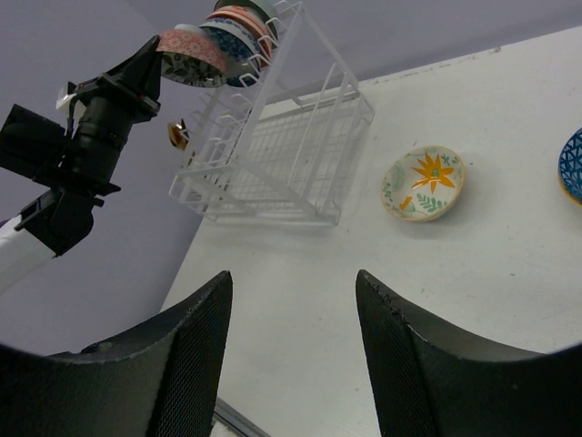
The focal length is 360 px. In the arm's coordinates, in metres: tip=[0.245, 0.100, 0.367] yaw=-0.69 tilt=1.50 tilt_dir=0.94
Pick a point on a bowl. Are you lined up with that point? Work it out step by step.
Bowl: at (423, 184)
Going straight down, the gripper lands at: (508, 389)
Gap right in the picture ≈ -0.028 m
Gap up in the picture ≈ 0.290 m
Picture right, in the arm's axes = (cos(yaw), sin(yaw)) = (cos(-0.69), sin(-0.69)) = (0.771, -0.637)
Picture up, in the arm's axes = (-sin(yaw), cos(yaw)) = (0.637, 0.771)
Move = gap right * picture right + gap up * picture up = -0.028 * (0.771, -0.637) + 0.290 * (0.637, 0.771) = (0.163, 0.241) m
Goal = tip + move = (0.245, 0.100) + (0.163, 0.241) = (0.408, 0.341) m
Length of the move = sqrt(0.163^2 + 0.241^2) = 0.291 m
Lined up (within 0.02 m)? 0.291 >= 0.02, so no
